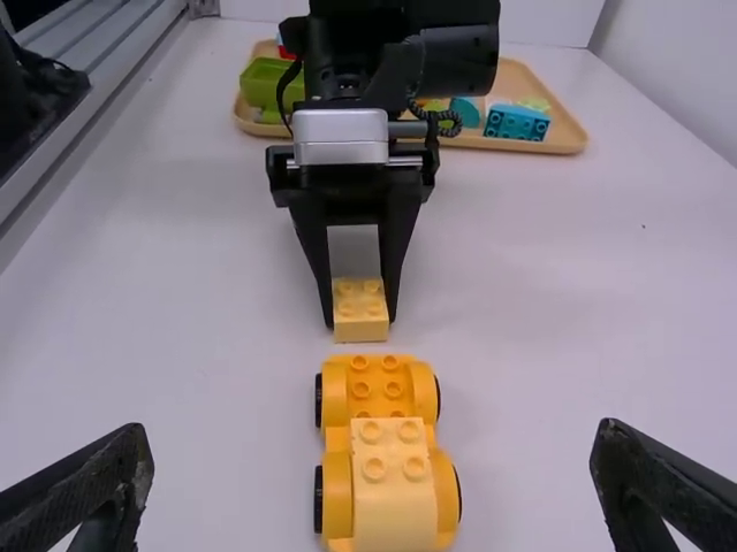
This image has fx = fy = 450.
A time-of-flight sensor at the camera times light round trips. Which gives the shorter round trip: the black wheel @ [318, 470] or the blue block @ [508, 121]?
Answer: The black wheel.
Suppose a laser rangefinder on the camera measures both. Which reflection returns sooner, the pale yellow block @ [395, 503] or the blue block @ [508, 121]?
Answer: The pale yellow block.
If the black wheel @ [318, 470] and the blue block @ [508, 121] traded places, would the blue block @ [508, 121] end up to the right or left of the black wheel @ [318, 470]?
Answer: Left.
After rotating the image 180 degrees, would the blue block @ [508, 121] be shown lower than the pale yellow block @ [395, 503]?
Answer: Yes.
If a person looks straight into the lens, is the black wheel @ [318, 470] on their right side relative to the blue block @ [508, 121]?
Answer: Yes.
